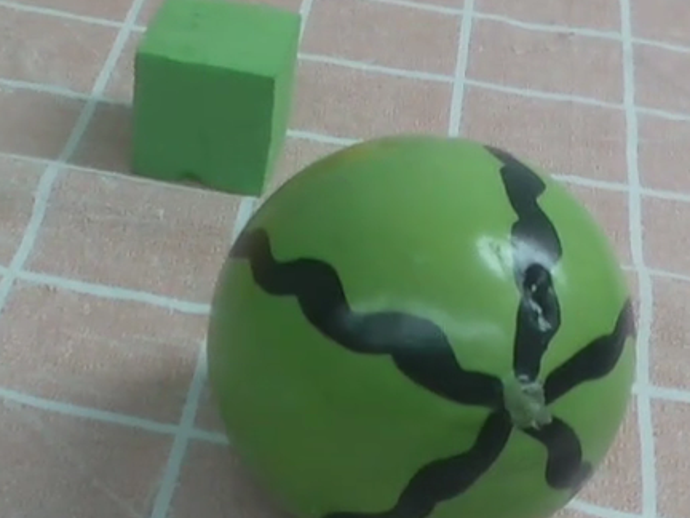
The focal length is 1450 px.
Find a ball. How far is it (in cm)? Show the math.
Location: (419, 304)
Edges: (219, 413), (624, 278)
Apparent span = √((624 − 219)² + (413 − 278)²) = 427 px
Real span ≈ 7.3 cm
Distance from the camera = focal length × real span / apparent span = 1450 × 7.3 / 427 = 24.8 cm
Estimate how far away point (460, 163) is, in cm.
24.5
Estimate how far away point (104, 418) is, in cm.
30.0
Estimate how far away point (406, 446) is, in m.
0.231
